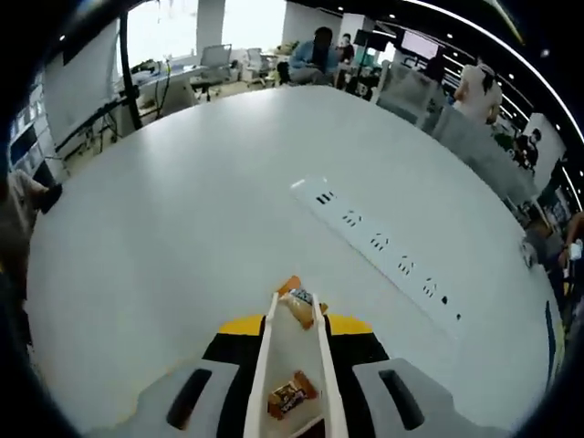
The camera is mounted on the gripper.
Is the spot at (216, 74) nearer than 72cm to the camera or not? (yes/no) No
Estimate how far from the lens the spot at (212, 331) is. 13cm
Does the spot at (206, 309) fall at a range of less than 30cm from the camera? (yes/no) Yes
Which is farther out, the spot at (401, 235) or the spot at (264, 109)? The spot at (264, 109)
Camera-to-spot at (187, 188) range? 22cm
How far is the spot at (364, 88) from where the picture was taken? 272cm
How far apart, point to point, are the spot at (364, 88) and the spot at (212, 331)? 390cm
